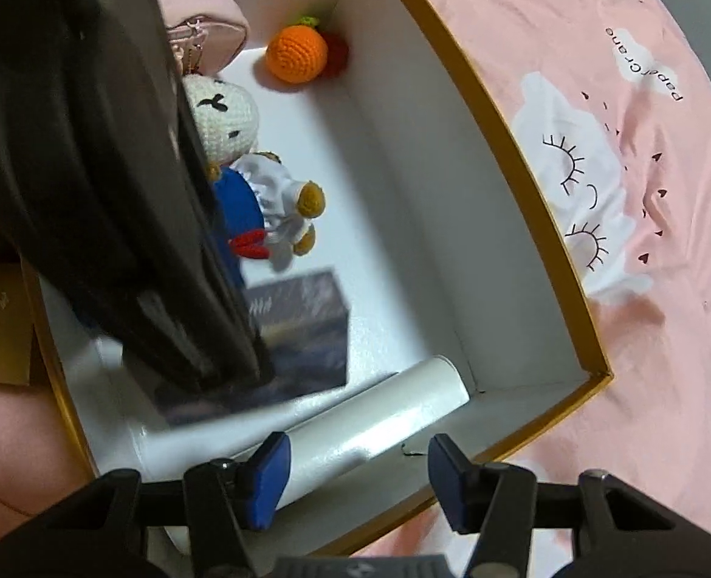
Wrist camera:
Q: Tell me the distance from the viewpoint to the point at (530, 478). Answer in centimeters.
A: The depth is 8.8 cm.
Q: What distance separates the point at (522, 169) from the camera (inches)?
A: 9.1 in from the camera.
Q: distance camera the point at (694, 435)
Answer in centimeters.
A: That's 27.1 cm.
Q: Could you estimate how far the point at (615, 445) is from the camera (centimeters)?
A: It's roughly 25.8 cm from the lens.
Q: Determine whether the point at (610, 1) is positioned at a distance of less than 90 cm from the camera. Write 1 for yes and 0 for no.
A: 1
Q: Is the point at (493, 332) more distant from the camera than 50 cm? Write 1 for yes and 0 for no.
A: 0
